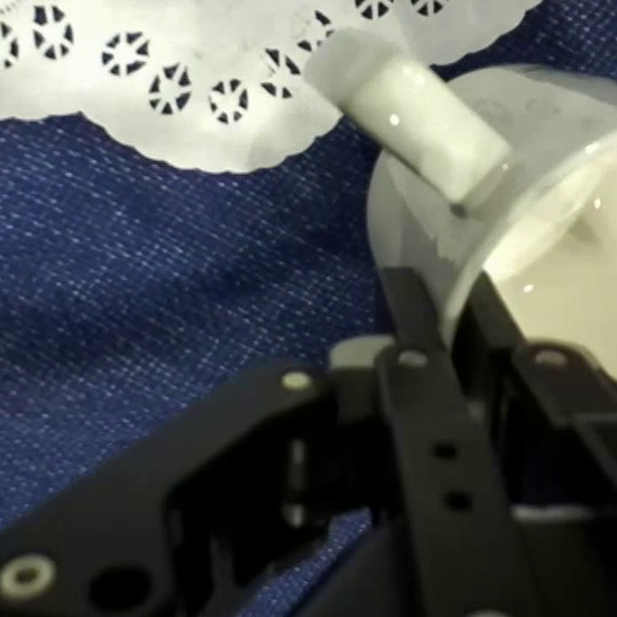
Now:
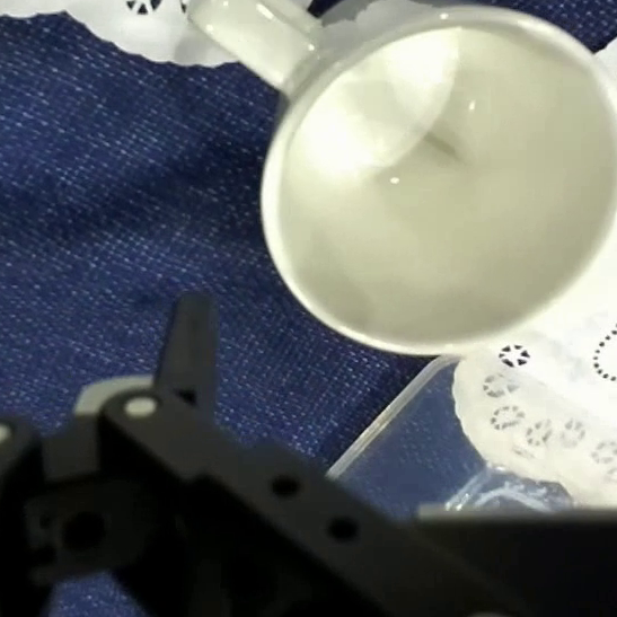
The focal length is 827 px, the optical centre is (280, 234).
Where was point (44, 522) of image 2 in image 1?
on the gripper
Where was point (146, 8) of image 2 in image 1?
[171, 108]
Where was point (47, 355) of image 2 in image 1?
[53, 484]
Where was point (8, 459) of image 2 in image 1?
on the gripper
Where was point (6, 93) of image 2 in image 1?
[13, 200]
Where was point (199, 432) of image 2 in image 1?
on the gripper
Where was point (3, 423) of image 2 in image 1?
on the gripper
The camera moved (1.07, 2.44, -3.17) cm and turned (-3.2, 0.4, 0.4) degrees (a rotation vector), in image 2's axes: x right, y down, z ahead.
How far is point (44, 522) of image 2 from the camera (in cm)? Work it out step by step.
Same point in image 1: it moves with the camera, so can't triangulate
Estimated depth: about 11.1 cm
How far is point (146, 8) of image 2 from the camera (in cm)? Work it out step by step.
Same point in image 1: (171, 108)
Lens distortion: small
Without the rotation = (171, 108) rotated by (3.2, -0.4, -0.4) degrees = (163, 61)
Disparity in y = 61 - 8 = 53 px
Pixels from centre = 61 - 234 = -173 px
Depth = (focal length * move down - pixels from centre * move ahead) / disparity = (827 * 2.44 - (-173) * (-3.17)) / 53 = (2017.88 - 548.41) / 53 = 1469.47 / 53 = 27.7 cm
